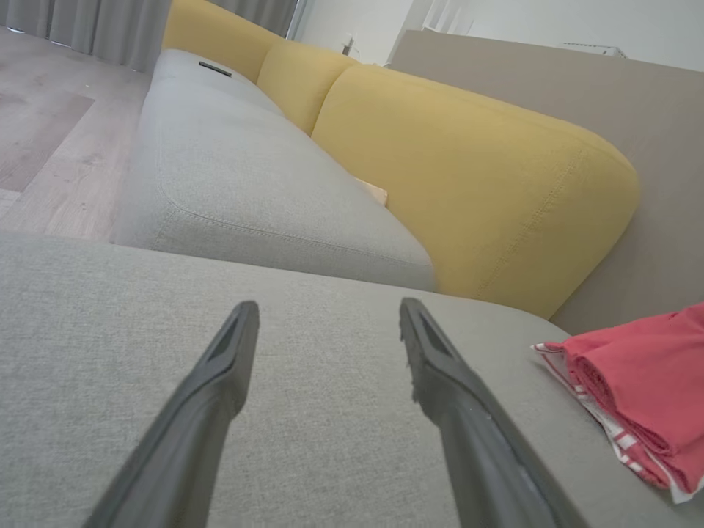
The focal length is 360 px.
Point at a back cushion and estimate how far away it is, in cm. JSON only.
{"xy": [301, 68], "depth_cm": 173.3}
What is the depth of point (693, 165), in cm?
67.0
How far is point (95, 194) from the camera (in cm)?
104.4
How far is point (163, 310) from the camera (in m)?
0.239
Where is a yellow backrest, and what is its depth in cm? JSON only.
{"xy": [513, 189], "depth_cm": 66.9}
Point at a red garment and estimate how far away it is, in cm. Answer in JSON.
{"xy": [657, 365], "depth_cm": 33.8}
